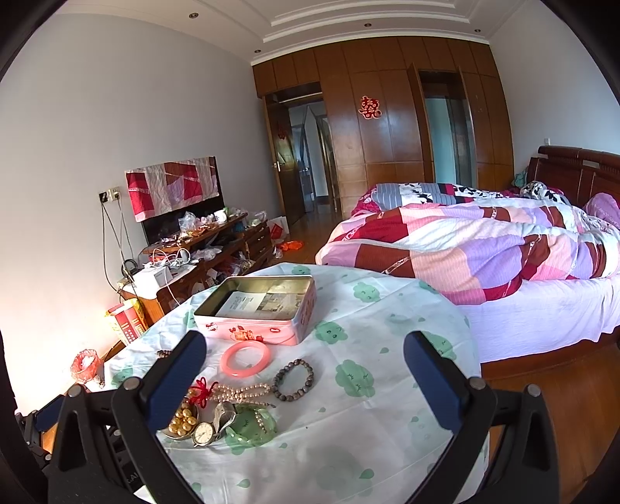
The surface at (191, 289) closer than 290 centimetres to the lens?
yes

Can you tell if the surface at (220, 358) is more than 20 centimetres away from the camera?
yes

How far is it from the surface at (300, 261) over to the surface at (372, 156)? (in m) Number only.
1.760

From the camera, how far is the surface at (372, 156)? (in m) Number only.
2.806

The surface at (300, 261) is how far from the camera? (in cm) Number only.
228.9

